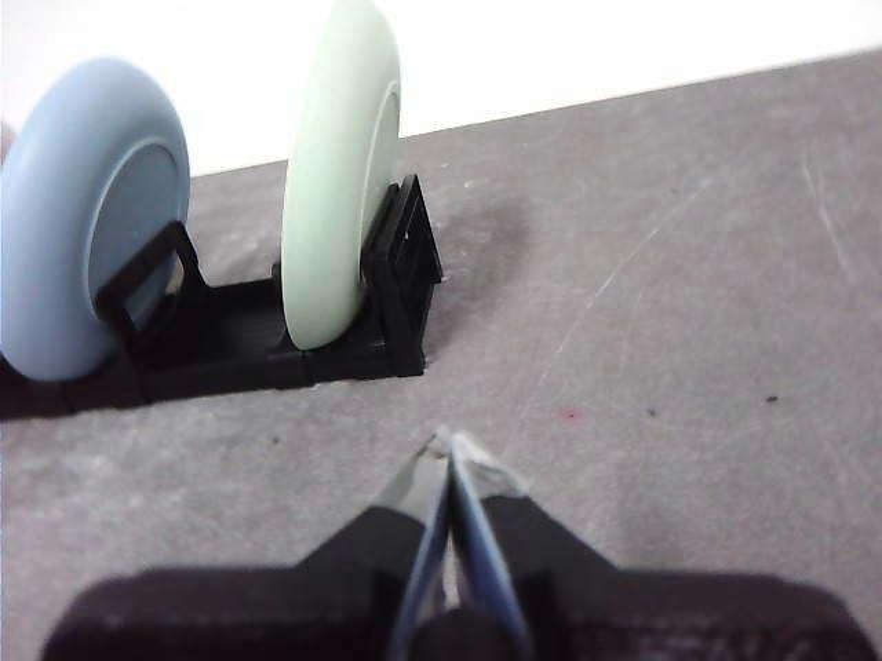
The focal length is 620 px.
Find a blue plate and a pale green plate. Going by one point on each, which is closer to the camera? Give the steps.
Blue plate: pixel (87, 222), depth ~ 32.3 cm
Pale green plate: pixel (334, 171), depth ~ 27.7 cm
Compare the depths: 27.7 < 32.3
Closer: pale green plate
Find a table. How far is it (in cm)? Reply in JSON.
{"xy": [662, 317], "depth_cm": 35.3}
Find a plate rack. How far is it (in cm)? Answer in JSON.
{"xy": [250, 338], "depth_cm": 42.7}
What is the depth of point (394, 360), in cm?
35.6
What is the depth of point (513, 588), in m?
0.074
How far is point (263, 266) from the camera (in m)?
0.532
